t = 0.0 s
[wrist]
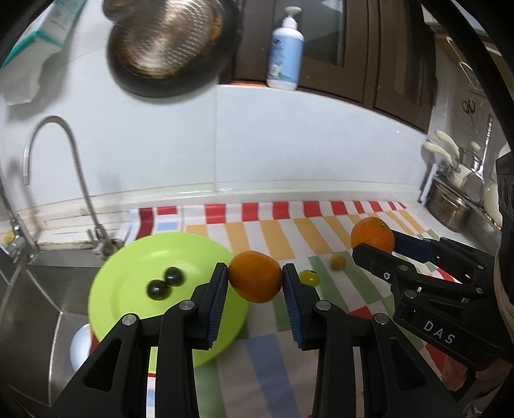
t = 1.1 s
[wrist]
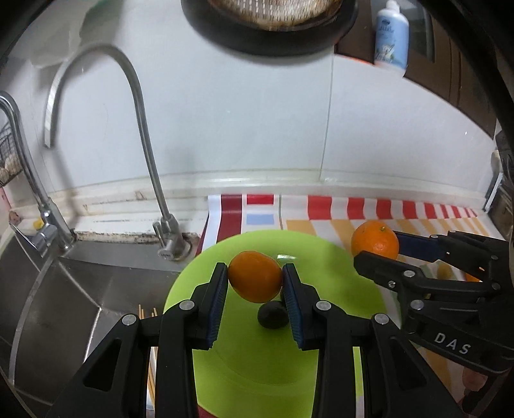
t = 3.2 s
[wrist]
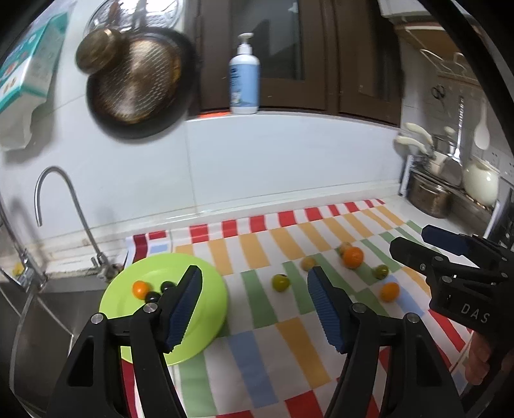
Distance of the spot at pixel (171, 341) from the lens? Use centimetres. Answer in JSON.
{"answer_cm": 6.3}

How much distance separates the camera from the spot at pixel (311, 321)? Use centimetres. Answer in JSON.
{"answer_cm": 24.5}

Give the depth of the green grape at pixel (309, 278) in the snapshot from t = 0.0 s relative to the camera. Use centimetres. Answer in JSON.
{"answer_cm": 24.9}

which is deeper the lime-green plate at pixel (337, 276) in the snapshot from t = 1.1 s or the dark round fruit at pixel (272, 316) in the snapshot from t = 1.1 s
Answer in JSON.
{"answer": "lime-green plate"}

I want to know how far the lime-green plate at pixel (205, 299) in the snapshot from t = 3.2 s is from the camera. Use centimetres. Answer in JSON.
{"answer_cm": 27.3}

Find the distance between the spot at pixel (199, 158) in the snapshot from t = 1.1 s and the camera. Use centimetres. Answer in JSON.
{"answer_cm": 28.1}

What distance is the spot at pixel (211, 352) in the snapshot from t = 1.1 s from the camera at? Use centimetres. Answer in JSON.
{"answer_cm": 14.1}

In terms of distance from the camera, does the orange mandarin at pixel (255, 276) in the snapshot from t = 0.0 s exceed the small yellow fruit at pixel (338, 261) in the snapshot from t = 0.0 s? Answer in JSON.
{"answer": false}

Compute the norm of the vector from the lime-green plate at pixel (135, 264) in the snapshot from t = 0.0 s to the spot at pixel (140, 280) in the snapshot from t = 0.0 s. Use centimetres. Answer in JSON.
{"answer_cm": 3.2}

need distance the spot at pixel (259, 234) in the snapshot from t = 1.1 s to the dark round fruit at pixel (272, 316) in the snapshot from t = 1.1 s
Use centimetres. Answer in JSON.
{"answer_cm": 10.9}

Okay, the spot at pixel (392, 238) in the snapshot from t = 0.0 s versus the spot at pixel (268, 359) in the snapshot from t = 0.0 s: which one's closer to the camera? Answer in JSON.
{"answer": "spot at pixel (392, 238) in the snapshot from t = 0.0 s"}

